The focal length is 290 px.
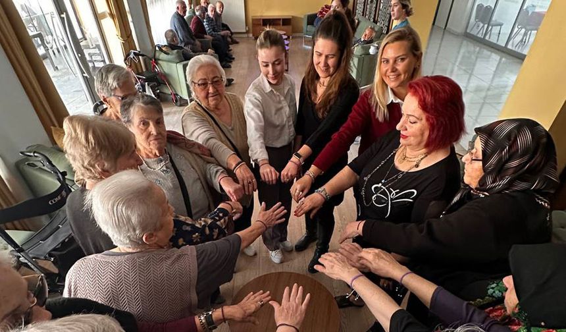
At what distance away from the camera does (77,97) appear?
394 cm

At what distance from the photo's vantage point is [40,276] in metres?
0.89

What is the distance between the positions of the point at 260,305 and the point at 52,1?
13.9 feet

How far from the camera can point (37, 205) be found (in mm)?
1790

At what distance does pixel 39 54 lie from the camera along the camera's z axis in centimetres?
264

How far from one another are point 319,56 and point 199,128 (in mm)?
833

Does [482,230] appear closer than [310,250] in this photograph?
Yes

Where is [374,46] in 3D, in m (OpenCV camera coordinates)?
(1.74, -2.26, 5.44)

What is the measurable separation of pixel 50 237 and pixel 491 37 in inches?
457

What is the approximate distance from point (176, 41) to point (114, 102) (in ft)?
16.3

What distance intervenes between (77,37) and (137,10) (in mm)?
2075

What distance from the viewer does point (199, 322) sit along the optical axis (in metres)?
1.12

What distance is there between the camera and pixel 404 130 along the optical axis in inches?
52.2

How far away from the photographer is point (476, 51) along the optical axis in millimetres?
8359

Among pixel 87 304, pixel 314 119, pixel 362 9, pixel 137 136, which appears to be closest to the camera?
pixel 87 304

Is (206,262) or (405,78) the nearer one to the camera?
(206,262)

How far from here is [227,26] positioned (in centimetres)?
998

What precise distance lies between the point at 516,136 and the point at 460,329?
2.20 feet

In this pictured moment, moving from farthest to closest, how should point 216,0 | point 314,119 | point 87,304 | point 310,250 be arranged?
point 216,0
point 310,250
point 314,119
point 87,304

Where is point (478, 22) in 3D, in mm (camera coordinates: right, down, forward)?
(6534, -4777, 9586)

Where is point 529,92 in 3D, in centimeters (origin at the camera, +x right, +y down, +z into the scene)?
(208, -62, 243)

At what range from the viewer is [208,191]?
1.68m

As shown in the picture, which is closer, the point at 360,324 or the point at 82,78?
the point at 360,324
